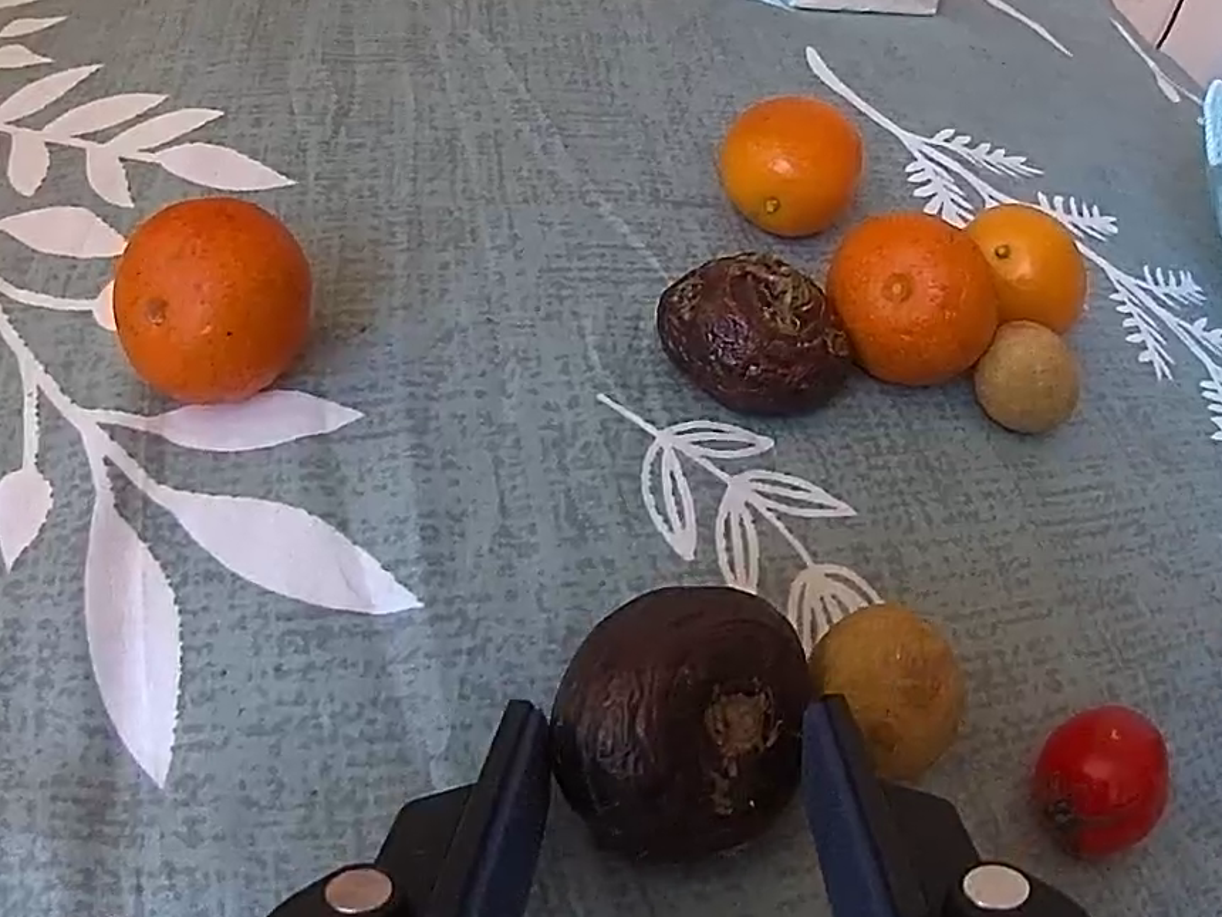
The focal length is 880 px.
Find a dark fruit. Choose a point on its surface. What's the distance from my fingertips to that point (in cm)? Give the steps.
Where the fingertips would meet: at (670, 730), depth ≈ 13.1 cm
Dark fruit: at (684, 721), depth ≈ 11.3 cm
Ahead = object depth − fingertip depth = 11.3 − 13.1 = -1.8 cm
Right of the fingertips ≈ 0.2 cm
Down from the fingertips ≈ -0.6 cm
Straight-line distance = √(ahead² + right² + down²) = √((-1.8)² + 0.2² + (-0.6)²) = 1.9 cm
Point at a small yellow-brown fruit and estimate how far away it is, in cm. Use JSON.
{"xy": [890, 690], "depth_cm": 13.0}
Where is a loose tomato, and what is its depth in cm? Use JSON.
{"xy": [1103, 782], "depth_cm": 12.8}
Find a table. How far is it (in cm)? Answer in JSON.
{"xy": [428, 17], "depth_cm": 24.9}
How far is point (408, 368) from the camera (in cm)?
16.9
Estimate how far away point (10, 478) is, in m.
0.131
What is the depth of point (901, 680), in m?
0.131
